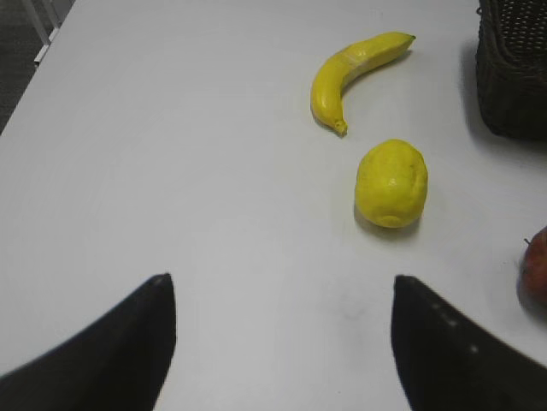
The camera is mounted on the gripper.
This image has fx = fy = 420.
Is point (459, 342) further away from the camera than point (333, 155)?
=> No.
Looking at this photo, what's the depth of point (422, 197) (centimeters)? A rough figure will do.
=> 34 centimetres.
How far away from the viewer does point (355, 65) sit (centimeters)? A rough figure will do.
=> 48 centimetres.
